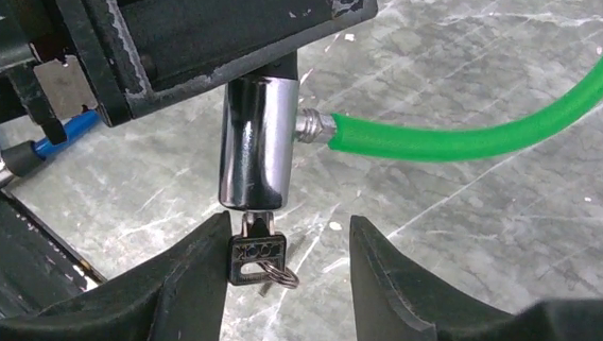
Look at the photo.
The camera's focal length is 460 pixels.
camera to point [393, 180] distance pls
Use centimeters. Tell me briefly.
32.7cm or so.
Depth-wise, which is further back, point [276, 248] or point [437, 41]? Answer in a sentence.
Point [437, 41] is further.
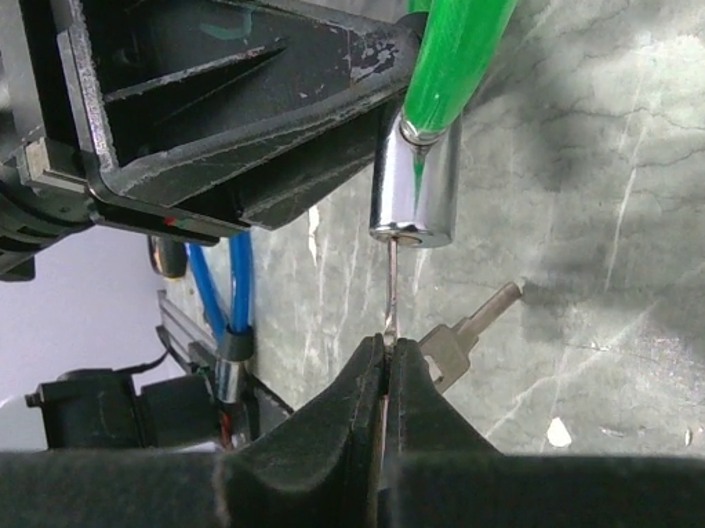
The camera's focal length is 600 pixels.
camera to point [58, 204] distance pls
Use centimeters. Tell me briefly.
19.7cm or so.
